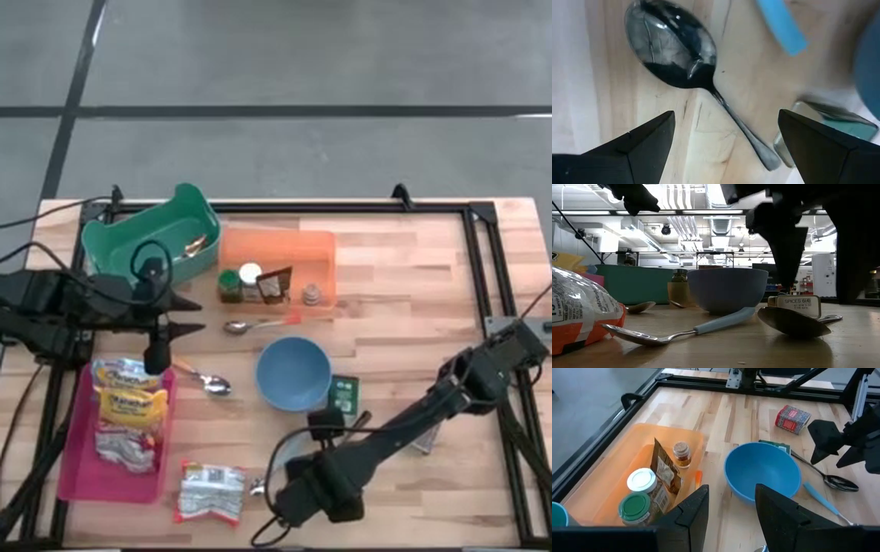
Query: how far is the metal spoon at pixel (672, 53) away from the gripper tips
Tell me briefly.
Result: From the end effector fingertips to the metal spoon at pixel (672, 53) it is 2.2 inches.
